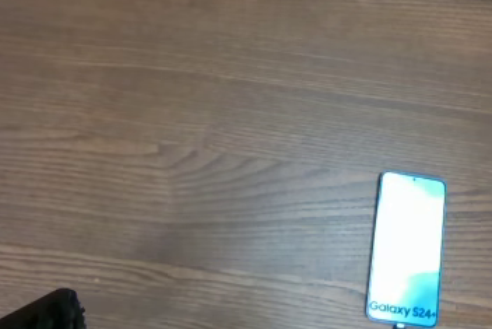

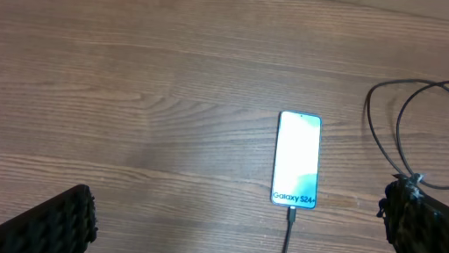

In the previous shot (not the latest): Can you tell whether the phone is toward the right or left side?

Right

